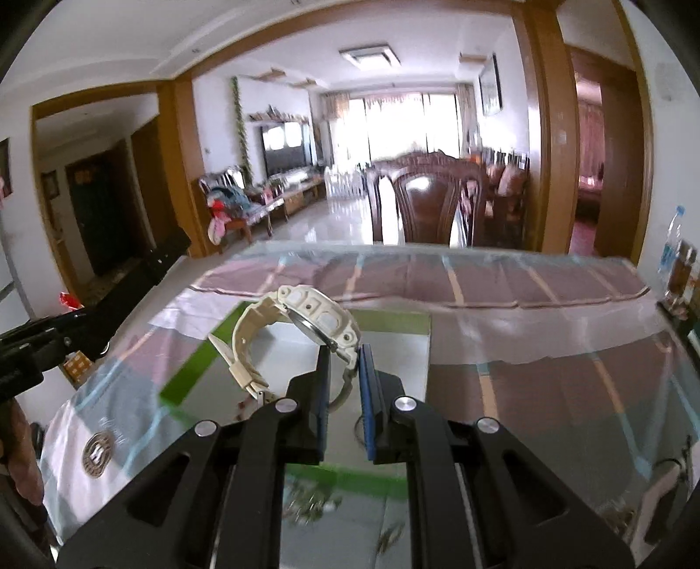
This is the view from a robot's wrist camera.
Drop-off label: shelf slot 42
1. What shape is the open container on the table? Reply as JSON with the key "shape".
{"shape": "rectangular"}
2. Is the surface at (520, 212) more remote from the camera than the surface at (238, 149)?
No.
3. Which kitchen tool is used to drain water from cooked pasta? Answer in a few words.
A colander
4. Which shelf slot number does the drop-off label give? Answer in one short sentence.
The label gives shelf slot 42.
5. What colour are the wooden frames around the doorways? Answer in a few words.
Brown
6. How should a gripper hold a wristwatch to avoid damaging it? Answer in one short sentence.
Grip it gently by the strap and avoid pressing on its face or buttons.
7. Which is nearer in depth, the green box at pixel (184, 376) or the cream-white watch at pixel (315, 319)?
The cream-white watch.
